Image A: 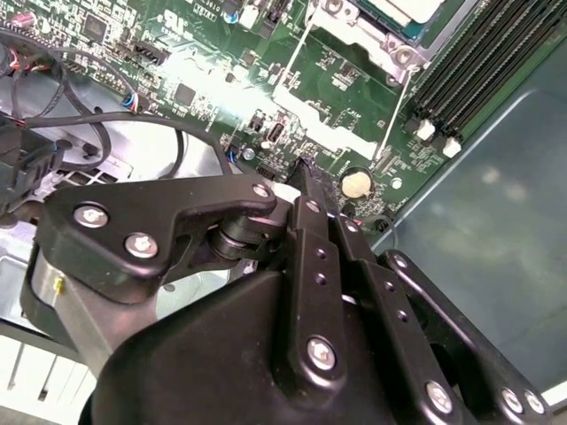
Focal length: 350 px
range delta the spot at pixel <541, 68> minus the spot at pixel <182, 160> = -2.4 inches
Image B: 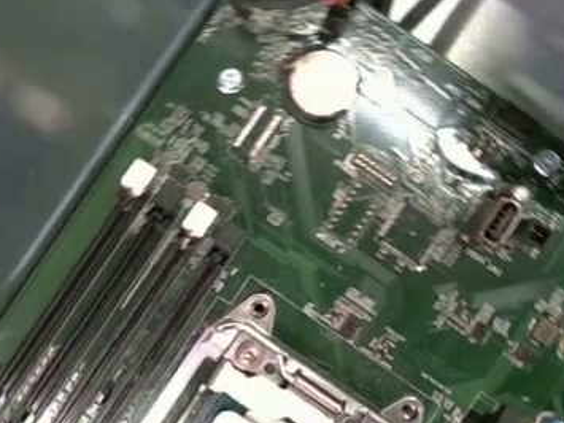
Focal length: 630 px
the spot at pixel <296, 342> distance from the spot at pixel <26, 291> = 3.3 inches
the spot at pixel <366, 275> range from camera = 7.7 inches
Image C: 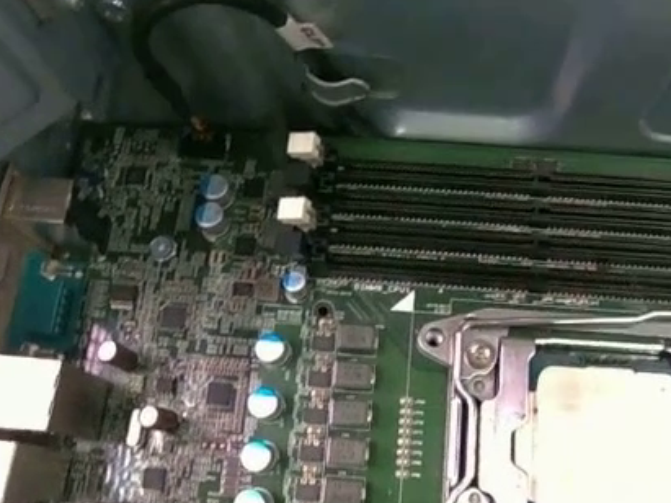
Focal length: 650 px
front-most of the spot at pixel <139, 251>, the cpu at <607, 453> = The cpu at <607, 453>
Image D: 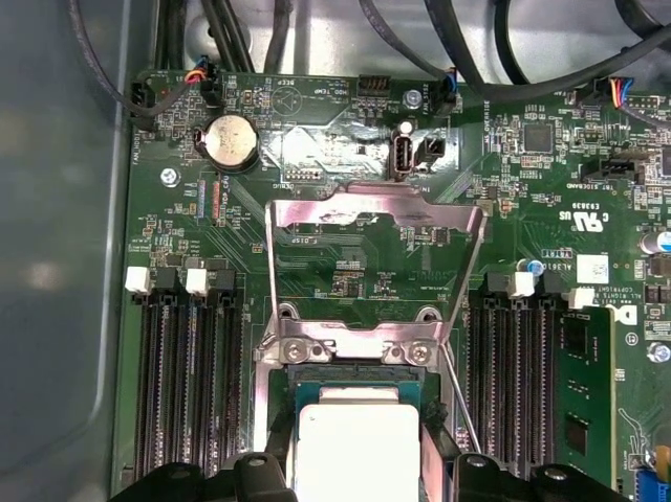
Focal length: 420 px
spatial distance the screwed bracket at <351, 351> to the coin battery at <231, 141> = 3.6 inches
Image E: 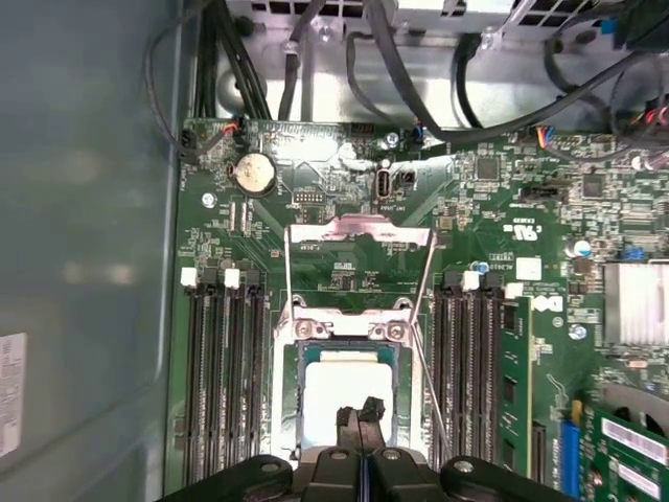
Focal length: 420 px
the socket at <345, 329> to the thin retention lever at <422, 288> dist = 1.8 inches
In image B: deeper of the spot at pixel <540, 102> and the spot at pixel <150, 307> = The spot at pixel <540, 102>
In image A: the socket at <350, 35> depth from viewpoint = 7.2 inches
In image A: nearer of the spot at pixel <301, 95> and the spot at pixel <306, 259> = The spot at pixel <306, 259>
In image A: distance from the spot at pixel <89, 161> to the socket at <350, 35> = 7.8 inches
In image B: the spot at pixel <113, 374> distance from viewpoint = 7.3 inches
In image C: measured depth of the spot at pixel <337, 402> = 6.8 inches
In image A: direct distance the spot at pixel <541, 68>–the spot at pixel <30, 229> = 11.6 inches
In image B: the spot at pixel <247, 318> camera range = 7.5 inches
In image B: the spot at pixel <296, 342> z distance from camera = 7.6 inches
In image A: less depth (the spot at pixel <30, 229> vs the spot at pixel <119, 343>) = The spot at pixel <119, 343>
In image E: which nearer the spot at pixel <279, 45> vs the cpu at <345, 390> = The cpu at <345, 390>
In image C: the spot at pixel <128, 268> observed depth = 7.8 inches
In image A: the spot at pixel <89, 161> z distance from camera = 10.0 inches
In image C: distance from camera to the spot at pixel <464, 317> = 7.1 inches
